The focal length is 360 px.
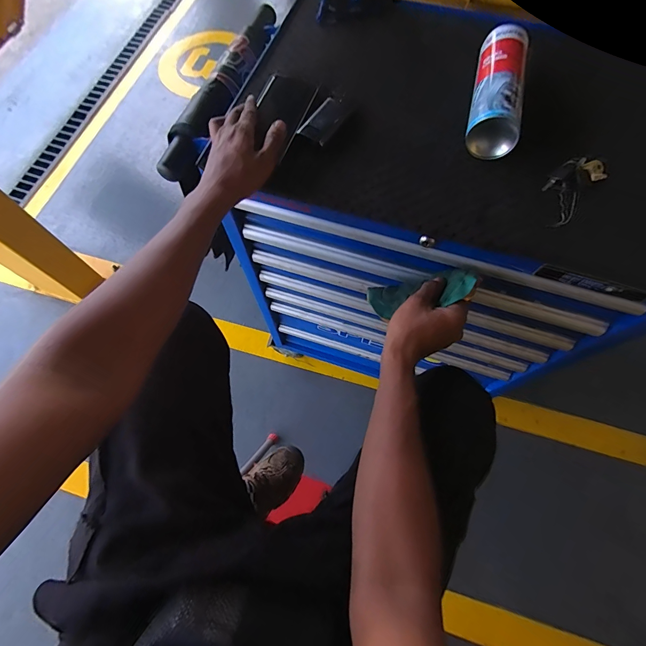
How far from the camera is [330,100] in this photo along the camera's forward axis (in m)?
0.54

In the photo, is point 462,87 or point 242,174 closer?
point 242,174

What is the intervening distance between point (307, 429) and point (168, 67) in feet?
8.01

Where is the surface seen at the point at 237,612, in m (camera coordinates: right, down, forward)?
(-0.086, 0.293, 0.359)

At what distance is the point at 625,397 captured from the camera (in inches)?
54.37

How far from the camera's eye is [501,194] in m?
0.48

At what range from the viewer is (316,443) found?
130.0 cm

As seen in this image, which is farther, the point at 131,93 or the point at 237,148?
the point at 131,93

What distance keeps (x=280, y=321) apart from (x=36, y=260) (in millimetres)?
1518

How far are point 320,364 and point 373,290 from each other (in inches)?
34.61

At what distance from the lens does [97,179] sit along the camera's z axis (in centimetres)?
186.3

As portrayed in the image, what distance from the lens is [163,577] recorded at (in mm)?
373

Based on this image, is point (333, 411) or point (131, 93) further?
point (131, 93)

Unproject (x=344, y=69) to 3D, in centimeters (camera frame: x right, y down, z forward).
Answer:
(3.3, -40.3, 56.4)

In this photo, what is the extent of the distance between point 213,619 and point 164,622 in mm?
49

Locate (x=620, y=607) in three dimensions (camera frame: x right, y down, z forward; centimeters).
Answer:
(100.0, 95.7, 119.4)

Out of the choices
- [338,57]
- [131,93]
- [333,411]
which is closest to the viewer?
[338,57]

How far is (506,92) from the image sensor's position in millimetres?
466

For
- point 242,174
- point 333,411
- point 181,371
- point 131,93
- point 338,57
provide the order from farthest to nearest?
1. point 131,93
2. point 333,411
3. point 338,57
4. point 181,371
5. point 242,174

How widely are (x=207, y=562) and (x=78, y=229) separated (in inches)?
73.78

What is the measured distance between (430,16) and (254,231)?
49.1 centimetres

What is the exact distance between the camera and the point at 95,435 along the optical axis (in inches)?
11.29

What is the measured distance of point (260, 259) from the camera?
0.71 meters
